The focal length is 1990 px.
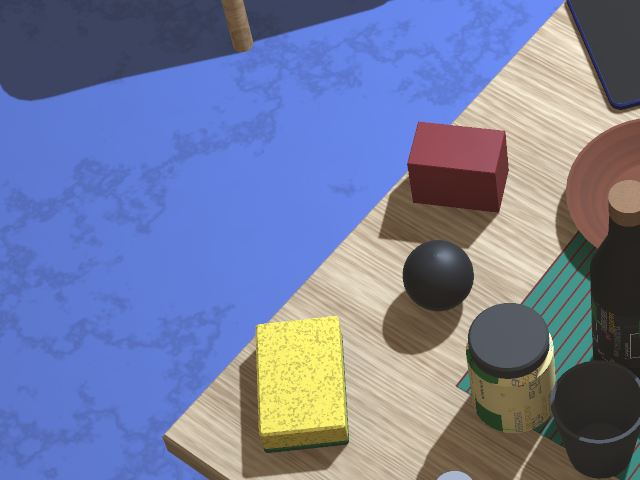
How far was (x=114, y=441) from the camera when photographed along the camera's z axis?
2363 millimetres

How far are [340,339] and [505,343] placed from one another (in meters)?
0.171

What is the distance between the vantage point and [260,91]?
8.678ft

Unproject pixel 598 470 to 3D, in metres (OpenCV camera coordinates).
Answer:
(0.219, 0.181, 1.564)

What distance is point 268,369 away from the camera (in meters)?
1.645

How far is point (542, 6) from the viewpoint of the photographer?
2666 mm

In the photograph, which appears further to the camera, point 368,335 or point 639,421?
point 368,335

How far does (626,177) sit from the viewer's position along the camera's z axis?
1.741 m

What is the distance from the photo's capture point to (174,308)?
2.462 m

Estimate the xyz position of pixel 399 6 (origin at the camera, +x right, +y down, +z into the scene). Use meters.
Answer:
(0.108, -0.317, 2.700)

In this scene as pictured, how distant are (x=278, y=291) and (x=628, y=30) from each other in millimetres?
754

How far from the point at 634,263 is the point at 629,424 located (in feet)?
0.516

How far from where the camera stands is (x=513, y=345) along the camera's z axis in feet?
5.070

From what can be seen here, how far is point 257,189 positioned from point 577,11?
2.568 ft

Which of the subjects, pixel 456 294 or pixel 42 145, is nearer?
pixel 456 294

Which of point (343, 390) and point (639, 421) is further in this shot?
point (343, 390)

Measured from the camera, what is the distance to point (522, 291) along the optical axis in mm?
1693
